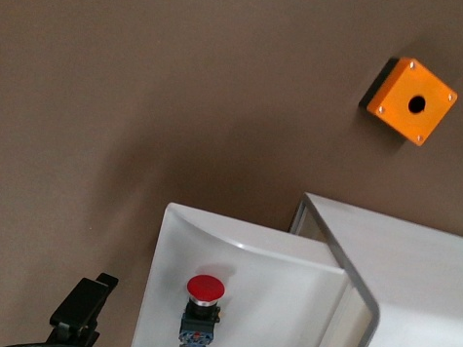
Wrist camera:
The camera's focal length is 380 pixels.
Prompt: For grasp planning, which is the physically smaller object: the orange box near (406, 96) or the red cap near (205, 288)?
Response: red cap

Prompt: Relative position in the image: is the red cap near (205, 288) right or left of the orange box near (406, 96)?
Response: left

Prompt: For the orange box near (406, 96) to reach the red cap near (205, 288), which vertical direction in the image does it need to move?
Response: down

